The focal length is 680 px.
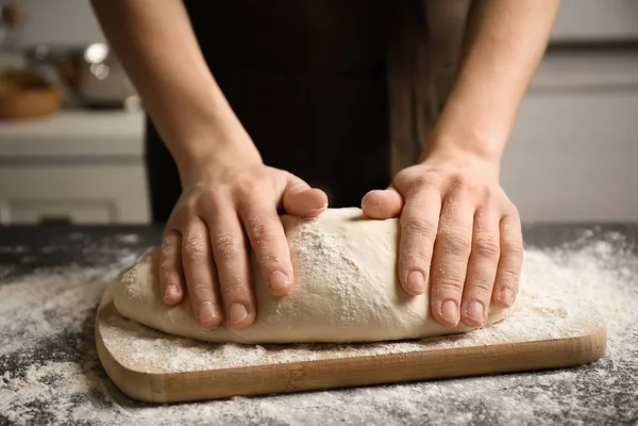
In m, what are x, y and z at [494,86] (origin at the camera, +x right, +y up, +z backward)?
(0.27, 0.19, -1.05)

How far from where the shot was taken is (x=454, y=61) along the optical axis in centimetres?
135

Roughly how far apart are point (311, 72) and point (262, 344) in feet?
2.32

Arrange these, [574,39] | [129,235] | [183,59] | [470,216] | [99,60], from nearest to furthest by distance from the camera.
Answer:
[470,216]
[183,59]
[129,235]
[574,39]
[99,60]

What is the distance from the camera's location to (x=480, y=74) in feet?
3.47

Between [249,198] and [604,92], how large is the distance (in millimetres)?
1952

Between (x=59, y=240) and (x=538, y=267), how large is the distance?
0.88 m

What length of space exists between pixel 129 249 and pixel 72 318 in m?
0.29

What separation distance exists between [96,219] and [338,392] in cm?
197

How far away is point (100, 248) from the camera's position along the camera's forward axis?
125 centimetres

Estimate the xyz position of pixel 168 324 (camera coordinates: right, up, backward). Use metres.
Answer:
(-0.19, -0.14, -0.83)

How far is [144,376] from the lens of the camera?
741 mm

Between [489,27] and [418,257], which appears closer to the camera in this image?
[418,257]

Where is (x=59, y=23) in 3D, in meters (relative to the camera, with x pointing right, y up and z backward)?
(-1.11, 0.81, -2.89)

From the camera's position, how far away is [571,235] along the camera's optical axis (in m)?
1.26

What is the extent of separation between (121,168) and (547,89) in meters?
1.55

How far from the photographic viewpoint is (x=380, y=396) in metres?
0.75

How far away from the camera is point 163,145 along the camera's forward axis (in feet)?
4.60

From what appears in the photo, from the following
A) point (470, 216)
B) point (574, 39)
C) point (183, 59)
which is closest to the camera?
point (470, 216)

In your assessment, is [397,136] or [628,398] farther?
[397,136]

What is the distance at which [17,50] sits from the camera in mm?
2916

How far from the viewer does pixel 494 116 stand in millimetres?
1030
